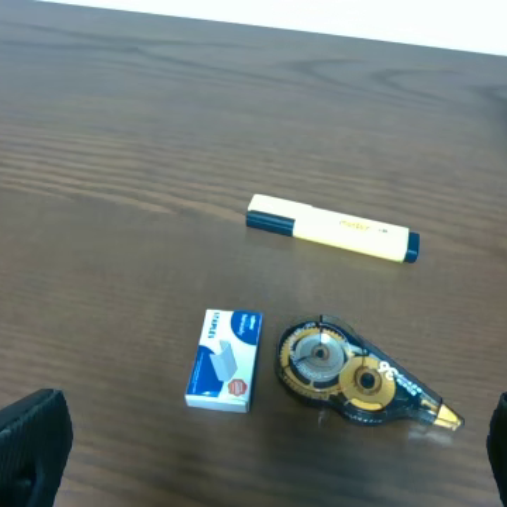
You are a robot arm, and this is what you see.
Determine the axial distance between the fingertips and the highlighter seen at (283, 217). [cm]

21.7 centimeters forward.

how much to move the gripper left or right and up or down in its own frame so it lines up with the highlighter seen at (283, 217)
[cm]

0.5 centimeters right; 4.1 centimeters down.

